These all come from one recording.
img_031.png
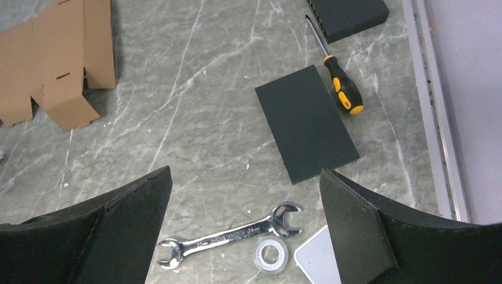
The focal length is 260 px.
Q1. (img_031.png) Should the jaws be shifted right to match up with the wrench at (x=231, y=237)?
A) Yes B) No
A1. B

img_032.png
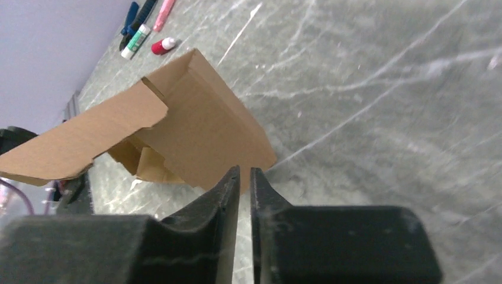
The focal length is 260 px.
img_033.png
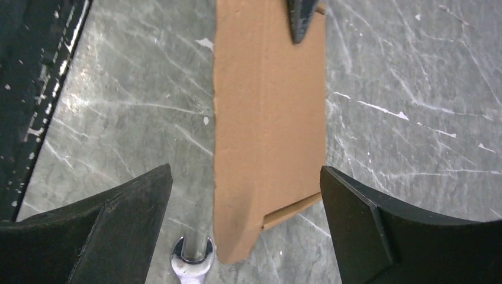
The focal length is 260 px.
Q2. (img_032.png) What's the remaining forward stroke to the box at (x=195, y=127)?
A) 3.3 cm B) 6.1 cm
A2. A

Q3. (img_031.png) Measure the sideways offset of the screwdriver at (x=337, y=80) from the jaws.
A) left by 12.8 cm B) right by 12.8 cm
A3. B

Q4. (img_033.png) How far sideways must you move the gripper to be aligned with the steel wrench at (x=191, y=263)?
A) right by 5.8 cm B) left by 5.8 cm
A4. B

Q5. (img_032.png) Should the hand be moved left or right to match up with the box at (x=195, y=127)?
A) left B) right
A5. A

